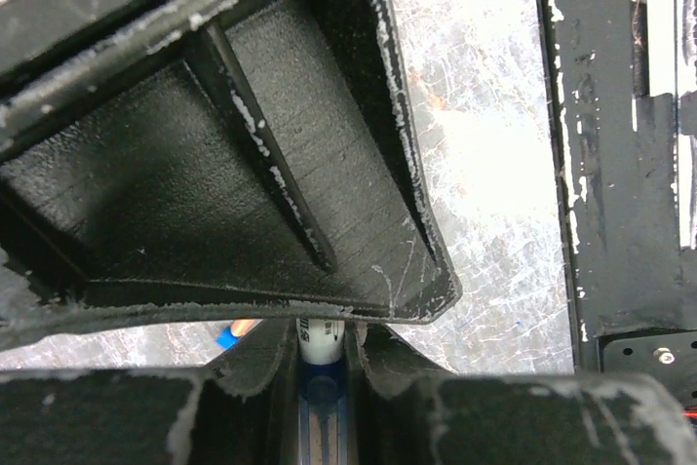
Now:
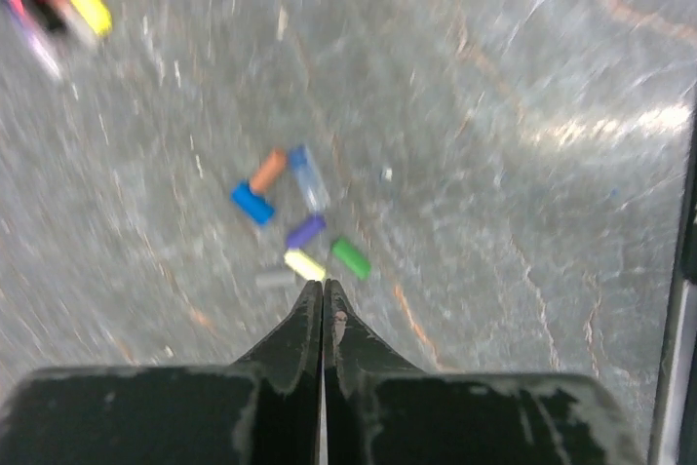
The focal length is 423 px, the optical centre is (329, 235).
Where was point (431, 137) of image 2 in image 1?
hidden
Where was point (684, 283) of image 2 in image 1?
hidden
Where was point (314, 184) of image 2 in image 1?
hidden
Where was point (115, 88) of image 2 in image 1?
hidden
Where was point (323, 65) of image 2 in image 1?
hidden
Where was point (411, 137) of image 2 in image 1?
hidden
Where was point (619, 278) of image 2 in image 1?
hidden
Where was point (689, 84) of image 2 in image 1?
[556, 246]
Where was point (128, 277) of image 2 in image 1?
hidden
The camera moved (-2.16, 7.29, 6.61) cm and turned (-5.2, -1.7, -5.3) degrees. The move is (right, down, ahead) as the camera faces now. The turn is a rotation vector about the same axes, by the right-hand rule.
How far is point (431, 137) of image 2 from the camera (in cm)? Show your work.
Match in image 1: hidden, so can't triangulate
Depth by eye ~ 25.0 cm
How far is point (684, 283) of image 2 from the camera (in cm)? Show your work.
Match in image 1: hidden, so can't triangulate
Depth by eye ~ 24.9 cm
